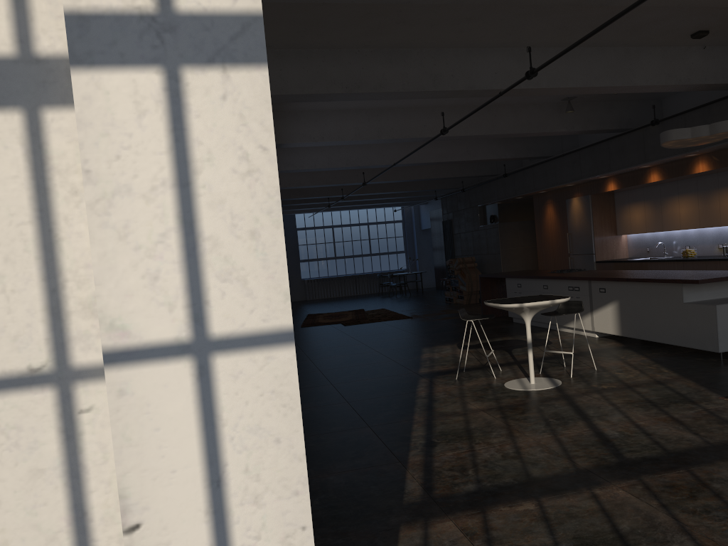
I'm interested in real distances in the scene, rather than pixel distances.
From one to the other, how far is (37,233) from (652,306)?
8.11m

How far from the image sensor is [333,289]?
2613 centimetres

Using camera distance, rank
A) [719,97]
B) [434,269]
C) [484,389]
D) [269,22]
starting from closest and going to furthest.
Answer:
[269,22] < [484,389] < [719,97] < [434,269]

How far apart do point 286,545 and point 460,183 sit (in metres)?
18.9

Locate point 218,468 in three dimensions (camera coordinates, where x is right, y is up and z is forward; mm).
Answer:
(-381, -403, 1395)

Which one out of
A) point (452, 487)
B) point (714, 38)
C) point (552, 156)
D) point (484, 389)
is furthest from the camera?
point (552, 156)

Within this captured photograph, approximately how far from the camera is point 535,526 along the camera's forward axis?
3.49 meters

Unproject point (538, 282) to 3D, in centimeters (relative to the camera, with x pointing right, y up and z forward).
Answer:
(266, 8, 1133)

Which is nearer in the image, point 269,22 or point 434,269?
point 269,22

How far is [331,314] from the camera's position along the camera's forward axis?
58.3ft

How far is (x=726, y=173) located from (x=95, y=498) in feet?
36.2

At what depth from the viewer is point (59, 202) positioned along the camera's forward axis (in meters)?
1.42

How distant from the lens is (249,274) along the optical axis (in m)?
1.40

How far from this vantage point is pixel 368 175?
16191mm

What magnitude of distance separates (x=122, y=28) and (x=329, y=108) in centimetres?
899

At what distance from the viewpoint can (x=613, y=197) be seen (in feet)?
43.6

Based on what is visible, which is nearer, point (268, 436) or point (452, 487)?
point (268, 436)

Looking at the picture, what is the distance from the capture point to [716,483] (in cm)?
386

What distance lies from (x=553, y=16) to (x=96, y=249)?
6.61 metres

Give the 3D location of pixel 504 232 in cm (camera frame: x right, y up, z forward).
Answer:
(301, 145, 1667)

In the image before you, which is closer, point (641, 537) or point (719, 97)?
point (641, 537)

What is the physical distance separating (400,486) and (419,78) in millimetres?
4990

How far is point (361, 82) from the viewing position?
7.29 meters
